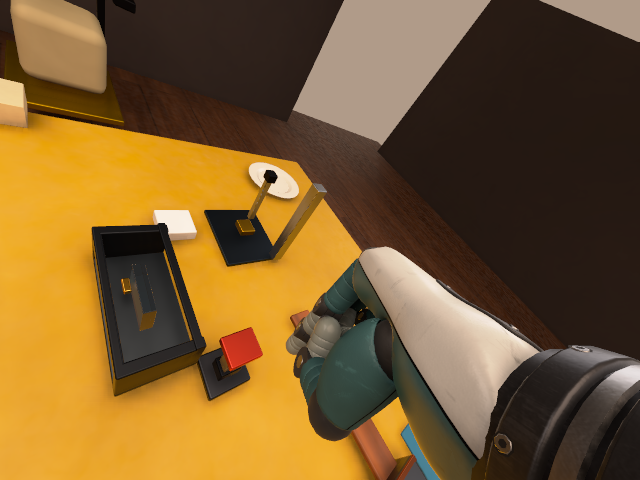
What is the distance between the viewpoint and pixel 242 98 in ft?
10.621

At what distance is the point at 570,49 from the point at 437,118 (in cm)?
181.9

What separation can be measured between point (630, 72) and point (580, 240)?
2.160m

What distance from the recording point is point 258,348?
42.4 centimetres

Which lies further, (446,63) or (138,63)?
(446,63)

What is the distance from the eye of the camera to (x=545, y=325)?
3.871m

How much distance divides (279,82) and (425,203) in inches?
133.00

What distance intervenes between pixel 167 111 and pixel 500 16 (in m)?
5.186

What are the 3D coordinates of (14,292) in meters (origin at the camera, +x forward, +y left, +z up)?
(0.401, 0.495, -0.085)

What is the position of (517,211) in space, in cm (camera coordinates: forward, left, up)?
(400.3, -319.0, 46.0)

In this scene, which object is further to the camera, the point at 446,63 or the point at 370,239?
the point at 446,63

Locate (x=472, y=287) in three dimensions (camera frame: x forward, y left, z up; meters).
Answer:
(3.370, -2.073, -0.646)

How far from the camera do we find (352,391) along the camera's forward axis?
0.092 meters

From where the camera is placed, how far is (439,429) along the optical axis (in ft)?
0.205

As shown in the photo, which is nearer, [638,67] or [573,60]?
[638,67]

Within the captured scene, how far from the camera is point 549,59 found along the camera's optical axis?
11.844 ft

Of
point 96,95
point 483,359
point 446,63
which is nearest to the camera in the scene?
point 483,359

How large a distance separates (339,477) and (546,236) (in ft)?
15.715

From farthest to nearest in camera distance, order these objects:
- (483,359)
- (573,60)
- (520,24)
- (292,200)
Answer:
1. (520,24)
2. (573,60)
3. (292,200)
4. (483,359)

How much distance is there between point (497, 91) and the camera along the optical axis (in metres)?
4.063

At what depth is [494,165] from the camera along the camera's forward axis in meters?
4.169

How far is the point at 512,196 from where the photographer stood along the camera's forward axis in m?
4.033

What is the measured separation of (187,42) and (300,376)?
3444 millimetres
